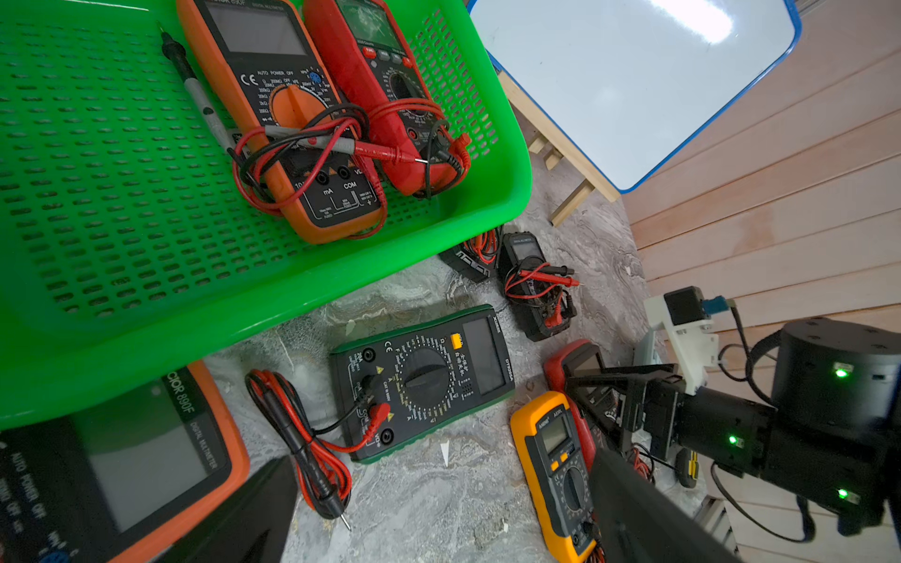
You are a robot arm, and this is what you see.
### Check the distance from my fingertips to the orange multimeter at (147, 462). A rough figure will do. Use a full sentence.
The gap from the gripper tips to the orange multimeter at (147, 462) is around 5 in.

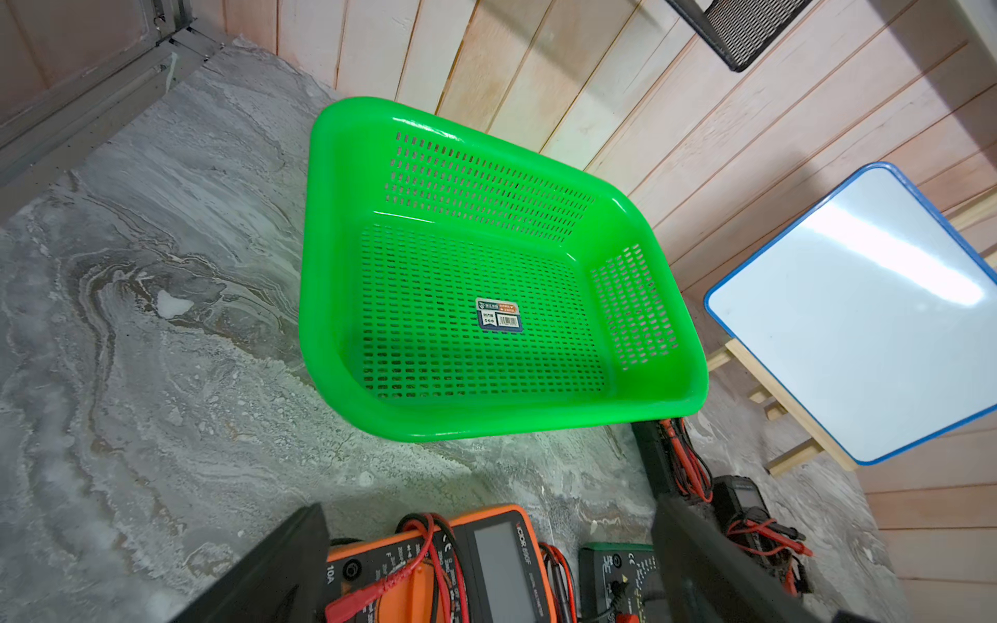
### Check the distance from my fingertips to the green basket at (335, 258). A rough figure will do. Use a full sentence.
The gap from the gripper tips to the green basket at (335, 258) is around 7 in.

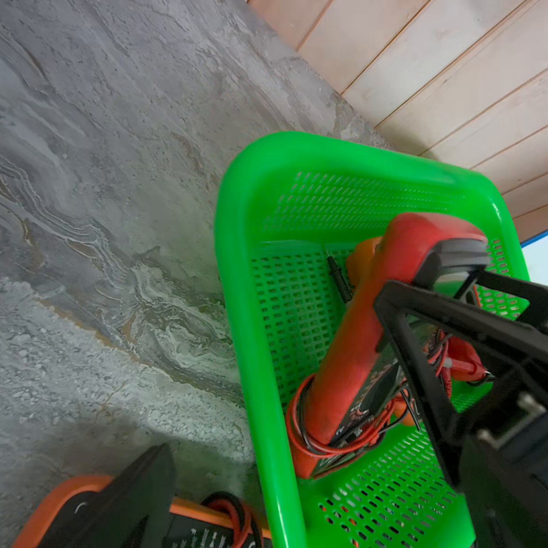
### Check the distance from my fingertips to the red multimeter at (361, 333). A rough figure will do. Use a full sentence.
The gap from the gripper tips to the red multimeter at (361, 333) is around 3 in.

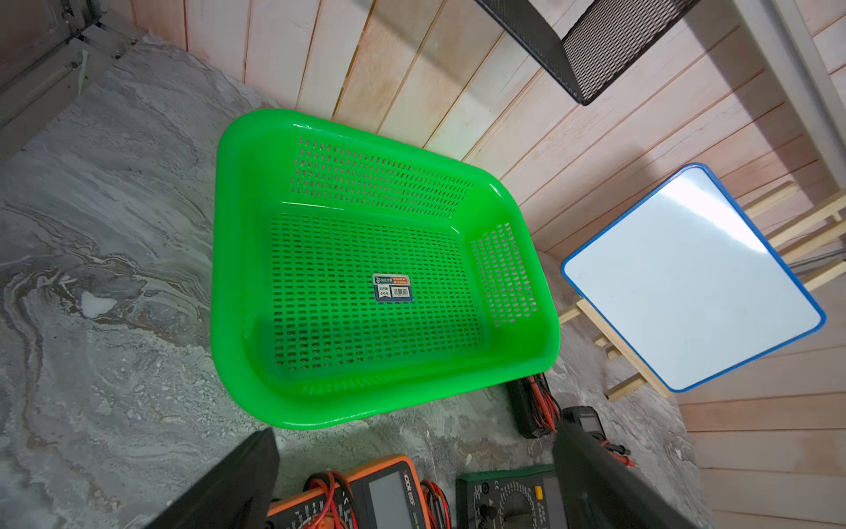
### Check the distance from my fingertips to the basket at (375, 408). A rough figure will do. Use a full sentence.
The gap from the gripper tips to the basket at (375, 408) is around 5 in.

